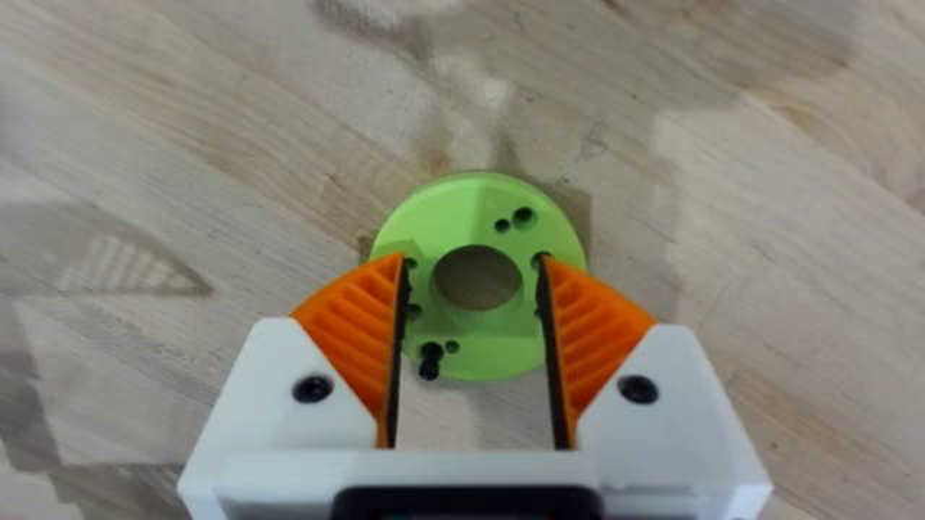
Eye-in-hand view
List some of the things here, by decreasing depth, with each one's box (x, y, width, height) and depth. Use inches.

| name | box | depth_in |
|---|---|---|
| black screw | [419, 342, 25, 39] | 8.5 |
| green plastic disc | [371, 172, 216, 209] | 7.9 |
| black screw | [292, 376, 42, 27] | 3.9 |
| black screw | [617, 376, 42, 28] | 3.8 |

